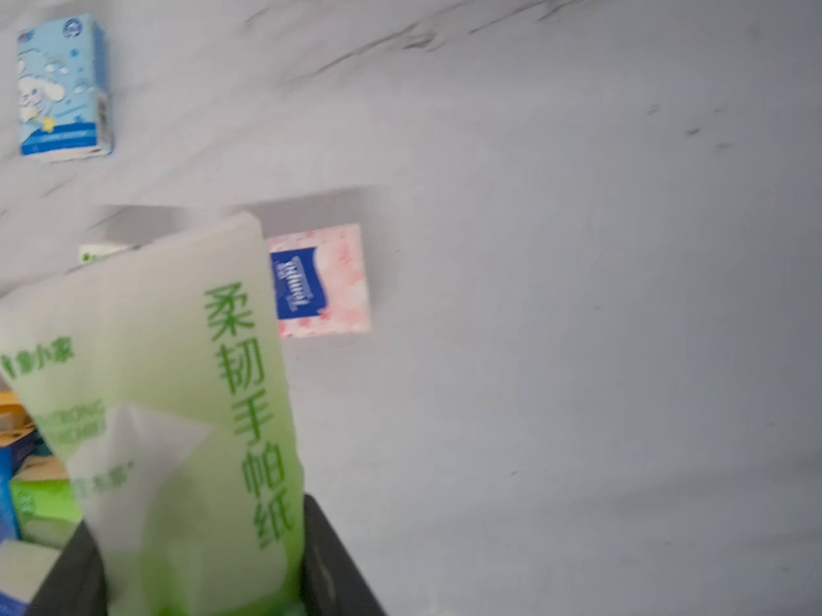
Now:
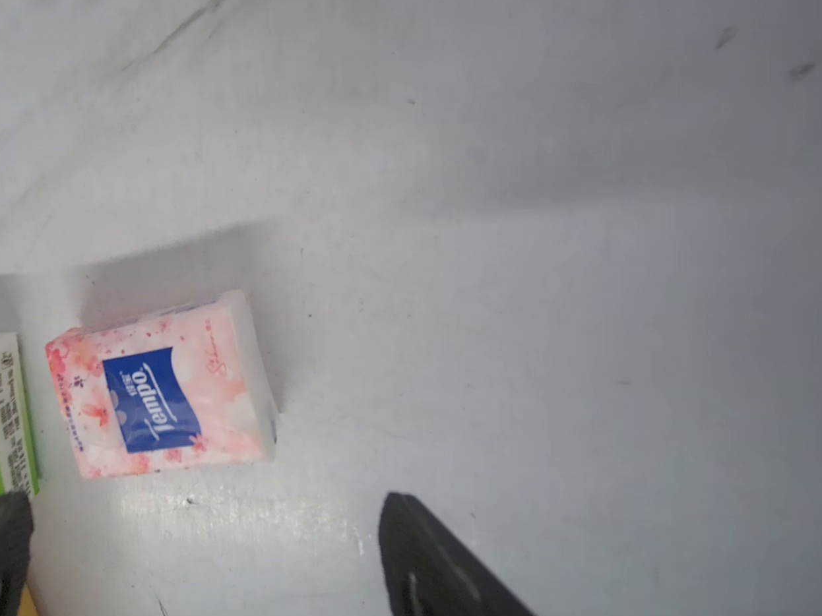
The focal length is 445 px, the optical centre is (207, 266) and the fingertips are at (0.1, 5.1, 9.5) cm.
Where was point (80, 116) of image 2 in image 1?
[255, 106]
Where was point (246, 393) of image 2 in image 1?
[363, 280]
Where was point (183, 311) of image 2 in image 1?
[322, 228]
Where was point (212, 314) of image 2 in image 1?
[345, 228]
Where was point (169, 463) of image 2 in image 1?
[300, 329]
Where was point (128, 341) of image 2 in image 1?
[284, 243]
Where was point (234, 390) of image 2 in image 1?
[355, 277]
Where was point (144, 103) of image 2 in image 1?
[302, 104]
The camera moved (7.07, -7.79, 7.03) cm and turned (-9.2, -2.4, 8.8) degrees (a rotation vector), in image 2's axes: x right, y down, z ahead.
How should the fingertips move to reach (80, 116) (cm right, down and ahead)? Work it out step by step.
In image 1: (255, 106)
Lens distortion: small
Corrected for the turn = (255, 106) rotated by (9.2, 2.4, -8.8) degrees = (245, 11)
Shift in x = 245 - 80 = 165 px
Pixels from centre = 245 - 207 = 38 px
Depth = (focal length · move right - pixels from centre · move ahead) / shift = (445 · 7.07 - 38 · 7.03) / 165 = (3146.15 - 267.14) / 165 = 2879.01 / 165 = 17.4 cm
Right of the camera ≈ -5.0 cm
Down from the camera ≈ -5.5 cm
Offset = (right, down, depth) - fingertips = (-5.0, -5.5, 17.4) - (0.1, 5.1, 9.5) = (-5.1, -10.6, 7.9) cm
Would the fingertips close on that exact spot? no
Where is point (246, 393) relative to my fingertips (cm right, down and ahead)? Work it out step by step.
In image 1: (363, 280)
Lens distortion: small
Corrected for the turn = (363, 280) rotated by (9.2, 2.4, -8.8) degrees = (381, 182)
Shift in y = 182 - 393 = -211 px
Pixels from centre = 182 - 266 = -84 px
Depth = (focal length · move down - pixels from centre · move ahead) / shift = (445 · (-7.79) - (-84) · 7.03) / (-211) = (-3466.55 - (-590.52)) / (-211) = -2876.03 / (-211) = 13.6 cm
Right of the camera ≈ 1.2 cm
Down from the camera ≈ 3.6 cm
Offset = (right, down, depth) - fingertips = (1.2, 3.6, 13.6) - (0.1, 5.1, 9.5) = (1.1, -1.5, 4.1) cm
Would the fingertips close on that exact spot? no
